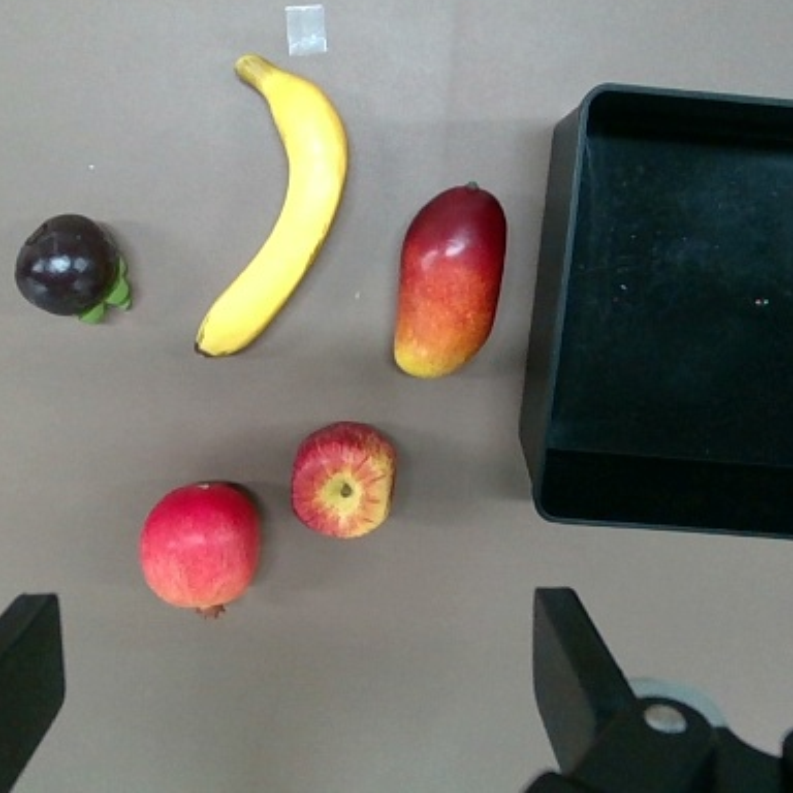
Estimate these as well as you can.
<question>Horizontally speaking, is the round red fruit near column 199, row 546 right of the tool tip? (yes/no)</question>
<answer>No</answer>
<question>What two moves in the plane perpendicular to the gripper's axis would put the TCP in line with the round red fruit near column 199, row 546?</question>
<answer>Move the gripper 84 mm left and 113 mm down.</answer>
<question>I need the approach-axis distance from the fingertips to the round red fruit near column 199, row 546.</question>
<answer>It's 316 mm.</answer>
